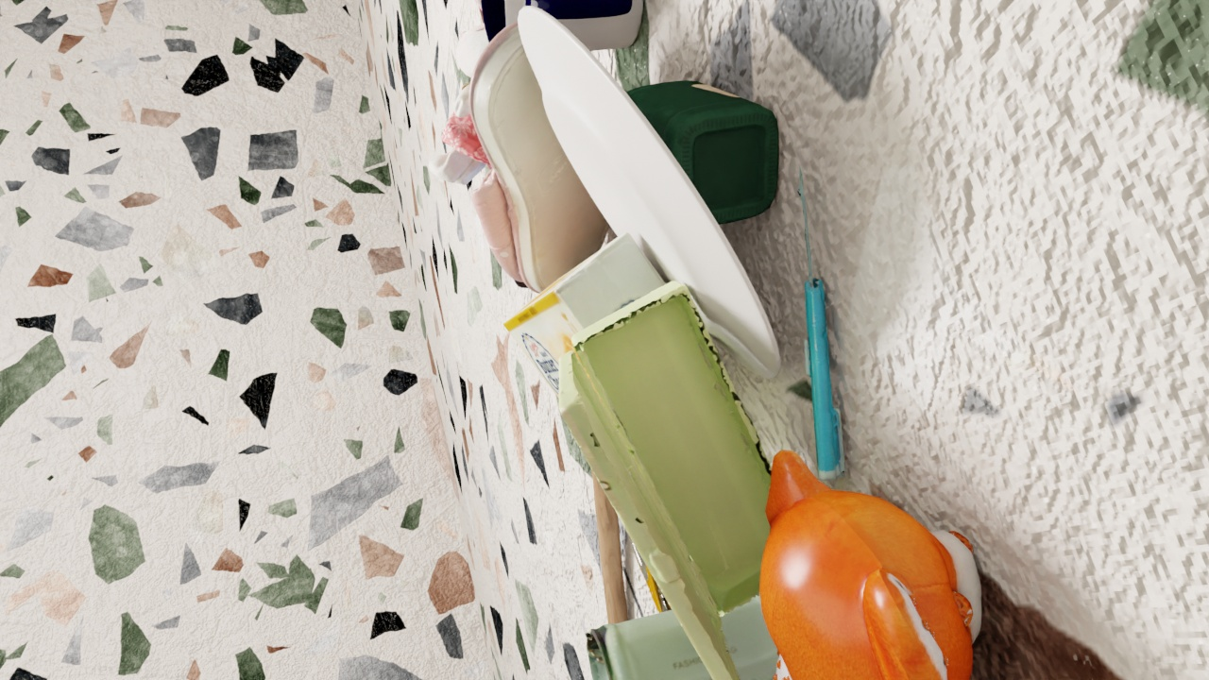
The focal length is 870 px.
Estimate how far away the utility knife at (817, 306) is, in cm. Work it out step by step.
Opposite edges: (801, 170), (831, 481)
Real size across the view ≈ 15.7 cm
Size in the image = √((831 − 801)² + (481 − 170)²) = 312 px
Depth = focal length × real size / size in the image = 870 × 15.7 / 312 = 43.8 cm
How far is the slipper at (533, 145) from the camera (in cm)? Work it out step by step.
Opposite edges: (480, 57), (573, 268)
Real size across the view ≈ 17.2 cm
Size in the image = √((573 − 480)² + (268 − 57)²) = 231 px
Depth = focal length × real size / size in the image = 870 × 17.2 / 231 = 64.8 cm
